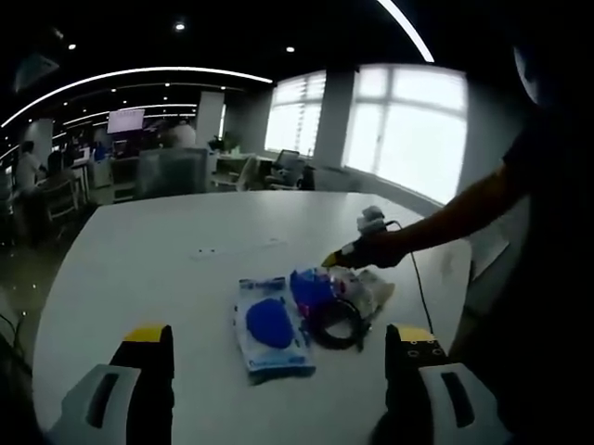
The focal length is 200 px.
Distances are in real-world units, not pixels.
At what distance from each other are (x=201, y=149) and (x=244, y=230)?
2.474ft

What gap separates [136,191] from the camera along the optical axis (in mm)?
931

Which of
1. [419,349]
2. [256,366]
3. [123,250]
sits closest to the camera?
[419,349]

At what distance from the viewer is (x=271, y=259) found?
0.548 m

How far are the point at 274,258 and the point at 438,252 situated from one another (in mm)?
694

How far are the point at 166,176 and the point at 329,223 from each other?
39.19 inches

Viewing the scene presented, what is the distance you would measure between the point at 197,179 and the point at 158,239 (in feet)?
2.112

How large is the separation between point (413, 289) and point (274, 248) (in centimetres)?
43.4

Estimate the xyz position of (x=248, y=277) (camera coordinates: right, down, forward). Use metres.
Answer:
(-0.106, 0.110, 0.472)

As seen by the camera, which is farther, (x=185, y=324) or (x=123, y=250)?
(x=123, y=250)

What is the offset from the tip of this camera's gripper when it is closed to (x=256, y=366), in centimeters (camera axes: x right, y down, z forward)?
(-5.4, 16.8, 14.1)

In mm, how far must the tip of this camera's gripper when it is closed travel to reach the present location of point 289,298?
297

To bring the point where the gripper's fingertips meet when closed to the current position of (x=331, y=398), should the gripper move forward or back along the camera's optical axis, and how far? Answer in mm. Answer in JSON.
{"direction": "forward", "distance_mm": 101}

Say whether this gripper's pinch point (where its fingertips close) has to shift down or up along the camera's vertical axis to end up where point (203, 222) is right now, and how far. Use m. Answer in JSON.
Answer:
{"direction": "up", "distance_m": 0.090}

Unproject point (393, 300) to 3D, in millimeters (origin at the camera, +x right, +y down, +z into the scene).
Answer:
(257, 170, 428)

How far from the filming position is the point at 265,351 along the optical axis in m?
0.294

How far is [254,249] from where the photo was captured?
58.0cm

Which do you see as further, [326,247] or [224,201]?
[224,201]

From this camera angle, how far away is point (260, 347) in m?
0.302

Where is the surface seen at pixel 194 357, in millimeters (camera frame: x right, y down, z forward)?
(-170, 219, 265)

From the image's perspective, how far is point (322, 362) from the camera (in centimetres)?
28.8

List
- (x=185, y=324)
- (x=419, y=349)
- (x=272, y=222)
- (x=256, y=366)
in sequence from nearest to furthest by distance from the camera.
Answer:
1. (x=419, y=349)
2. (x=256, y=366)
3. (x=185, y=324)
4. (x=272, y=222)

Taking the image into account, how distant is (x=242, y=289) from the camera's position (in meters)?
0.424

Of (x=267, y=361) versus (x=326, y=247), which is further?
(x=326, y=247)

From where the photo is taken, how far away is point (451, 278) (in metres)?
0.511

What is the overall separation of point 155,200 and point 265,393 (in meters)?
1.088

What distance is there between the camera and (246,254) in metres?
0.558
